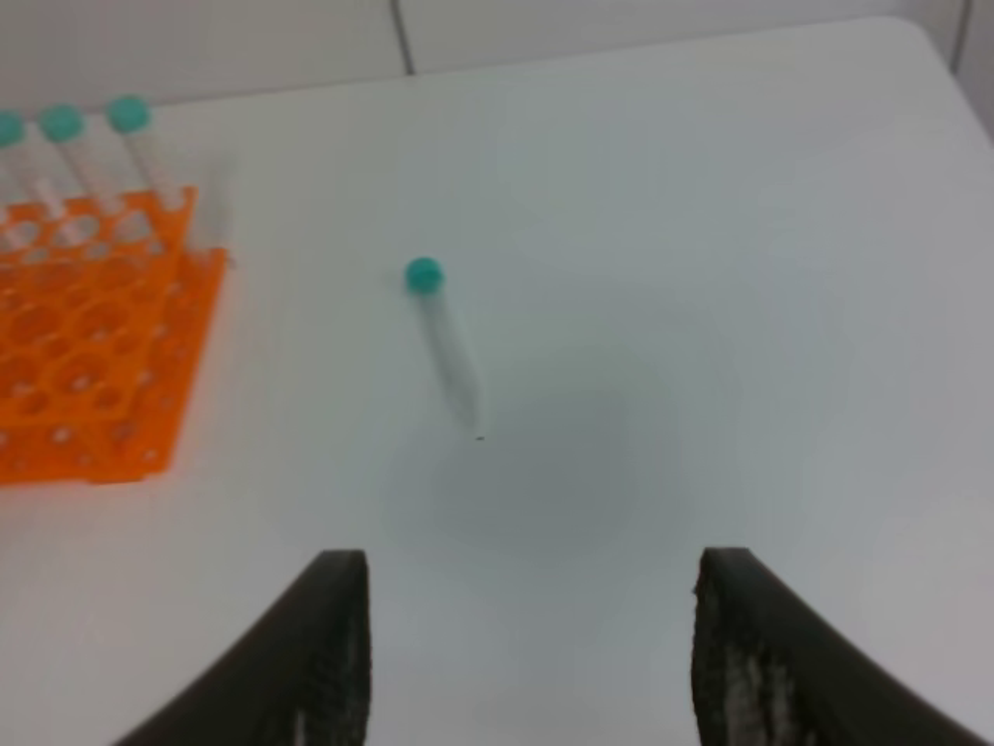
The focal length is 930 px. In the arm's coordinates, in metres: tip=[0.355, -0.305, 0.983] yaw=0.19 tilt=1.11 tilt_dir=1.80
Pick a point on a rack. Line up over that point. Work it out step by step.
Rack: at (87, 366)
Spot straight below the gripper: below the image
Gap right in the image: about -0.224 m
Gap up in the image: about 0.256 m
Image right, in the arm's axes = (cos(yaw), sin(yaw)) = (cos(0.19), sin(0.19)) = (0.982, 0.189)
Image up, in the arm's axes = (-sin(yaw), cos(yaw)) = (-0.189, 0.982)
Move = gap right * image right + gap up * image up = -0.224 * (0.982, 0.189) + 0.256 * (-0.189, 0.982) = (-0.268, 0.209) m
Goal = tip + move = (0.355, -0.305) + (-0.268, 0.209) = (0.087, -0.096) m
Length of the move = sqrt((-0.268)^2 + 0.209^2) = 0.340 m
Lined up before the move (within 0.02 m)? 0.340 >= 0.02, so no
